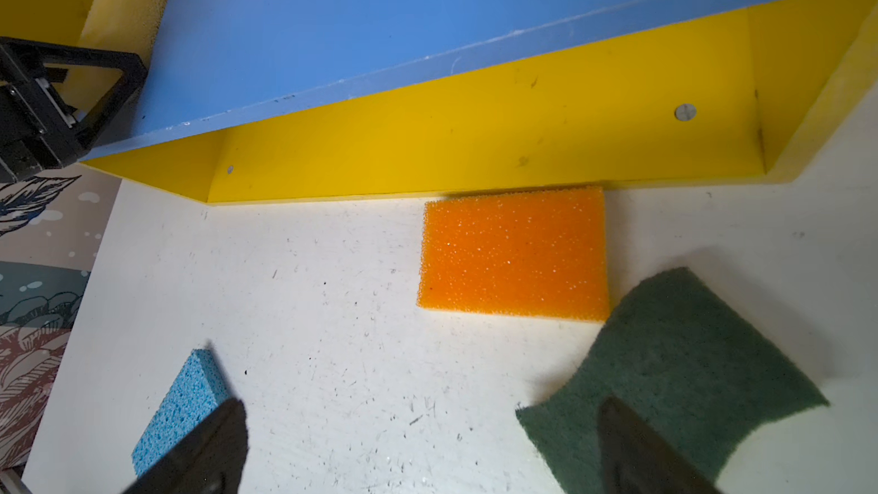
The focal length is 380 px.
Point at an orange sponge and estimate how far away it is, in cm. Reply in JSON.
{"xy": [513, 255], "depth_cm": 22.6}
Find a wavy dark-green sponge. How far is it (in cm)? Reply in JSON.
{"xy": [688, 358], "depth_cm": 16.8}
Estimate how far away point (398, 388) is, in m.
0.262
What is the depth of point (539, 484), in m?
0.204
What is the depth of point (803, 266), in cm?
17.3
